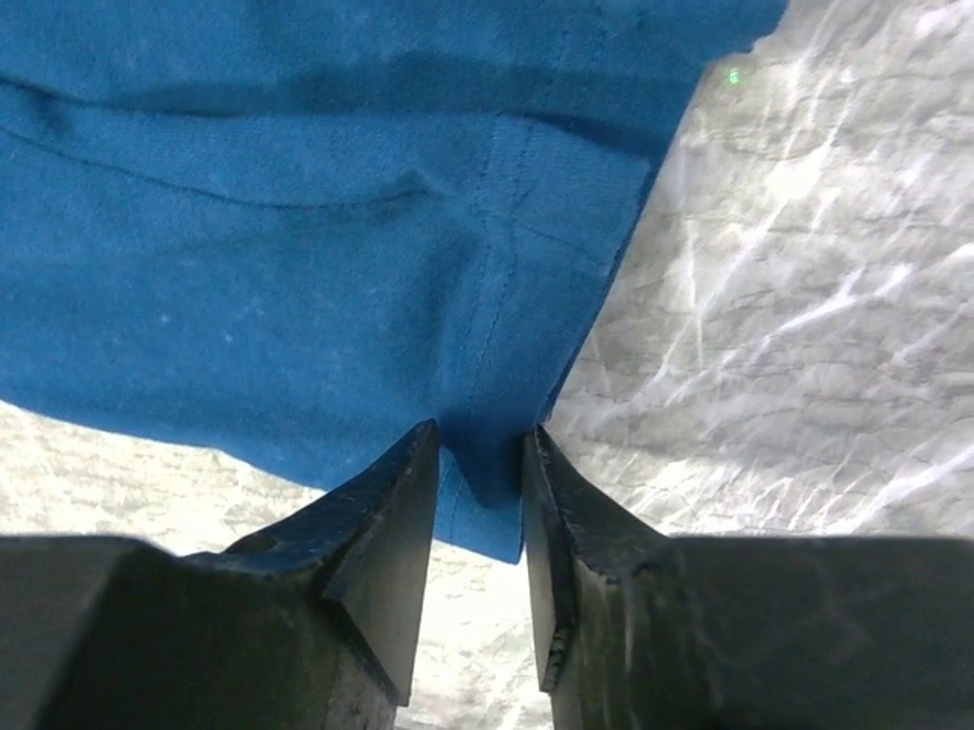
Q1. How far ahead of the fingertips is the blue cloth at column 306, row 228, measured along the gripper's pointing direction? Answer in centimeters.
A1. 2.9

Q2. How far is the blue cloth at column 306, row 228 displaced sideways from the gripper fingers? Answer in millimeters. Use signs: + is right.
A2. -39

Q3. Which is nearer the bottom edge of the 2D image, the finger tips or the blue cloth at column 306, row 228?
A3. the finger tips

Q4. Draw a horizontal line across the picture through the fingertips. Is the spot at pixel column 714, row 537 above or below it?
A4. below

